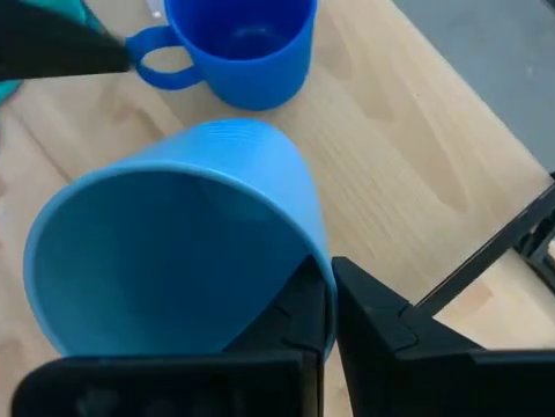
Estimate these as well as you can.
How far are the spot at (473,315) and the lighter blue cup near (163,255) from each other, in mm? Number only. 383
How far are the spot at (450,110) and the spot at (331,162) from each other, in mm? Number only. 103
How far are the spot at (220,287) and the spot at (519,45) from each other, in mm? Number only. 1540
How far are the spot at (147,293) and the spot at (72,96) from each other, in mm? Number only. 413
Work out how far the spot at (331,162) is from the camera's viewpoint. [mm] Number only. 288
